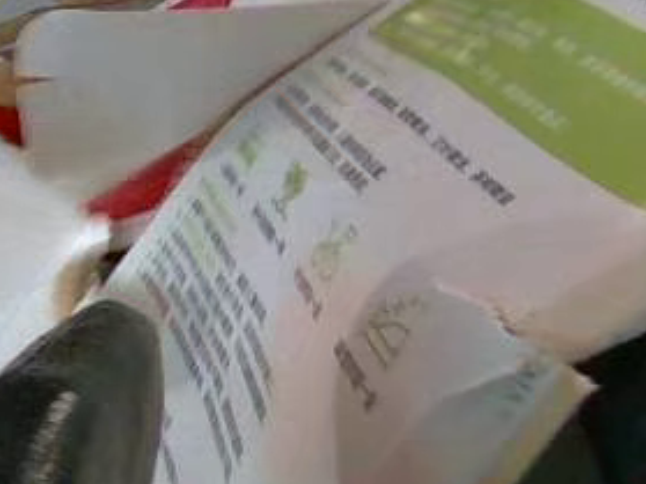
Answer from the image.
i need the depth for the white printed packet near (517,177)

0.108 m

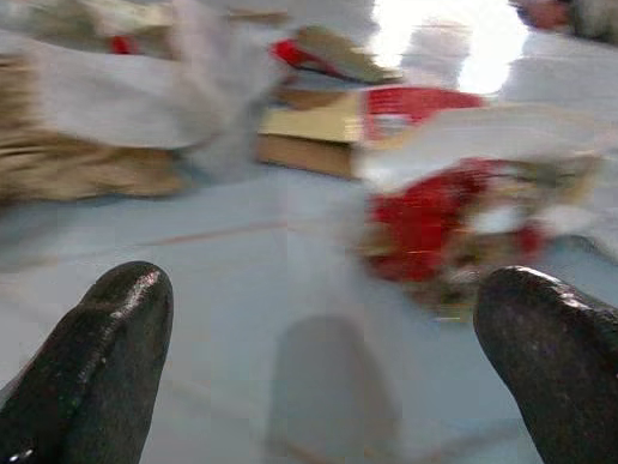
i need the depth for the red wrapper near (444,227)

0.159 m

